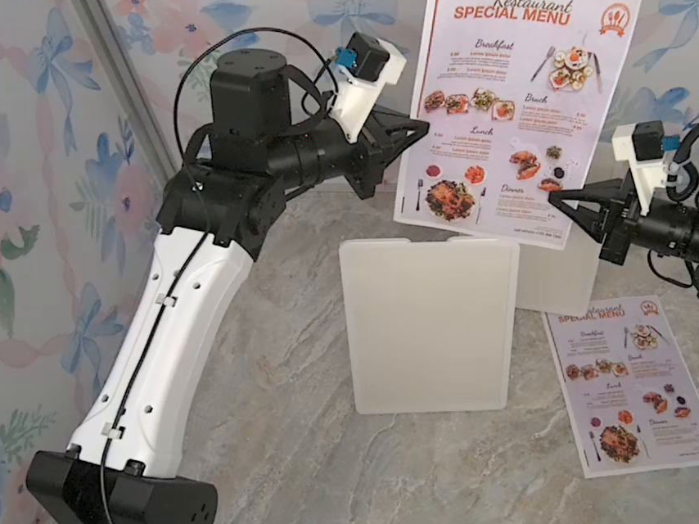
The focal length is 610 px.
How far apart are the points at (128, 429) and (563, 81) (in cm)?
50.1
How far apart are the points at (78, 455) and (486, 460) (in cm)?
59.6
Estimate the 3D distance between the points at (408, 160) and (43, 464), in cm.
43.4
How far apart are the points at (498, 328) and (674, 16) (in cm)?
58.9
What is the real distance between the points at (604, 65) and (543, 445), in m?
0.555
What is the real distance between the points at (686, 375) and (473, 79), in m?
0.630
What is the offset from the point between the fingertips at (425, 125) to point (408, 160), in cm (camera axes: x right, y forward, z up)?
-2.0, 2.9, -3.3
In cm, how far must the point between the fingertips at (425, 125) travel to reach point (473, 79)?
7.2
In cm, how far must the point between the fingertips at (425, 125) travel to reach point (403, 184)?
8.1
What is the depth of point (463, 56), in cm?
60.1
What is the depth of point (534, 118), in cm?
66.3
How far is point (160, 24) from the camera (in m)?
0.991
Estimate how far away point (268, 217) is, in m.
0.511
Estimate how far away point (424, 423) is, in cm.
92.6
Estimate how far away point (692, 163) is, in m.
0.629
